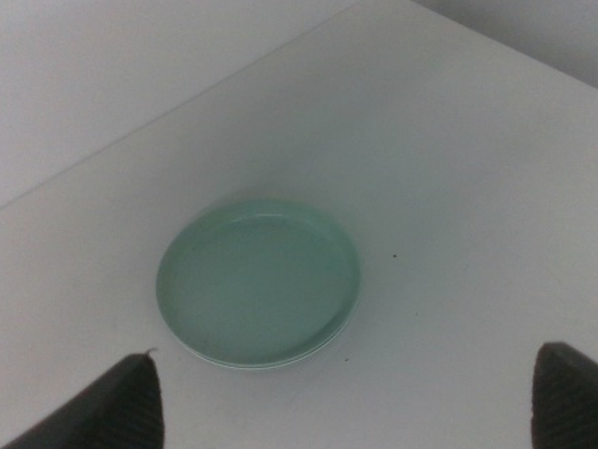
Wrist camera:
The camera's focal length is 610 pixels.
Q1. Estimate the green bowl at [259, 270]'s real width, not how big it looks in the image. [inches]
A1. 7.7 inches.

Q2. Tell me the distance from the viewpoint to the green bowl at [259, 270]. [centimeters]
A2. 60.8 centimeters.

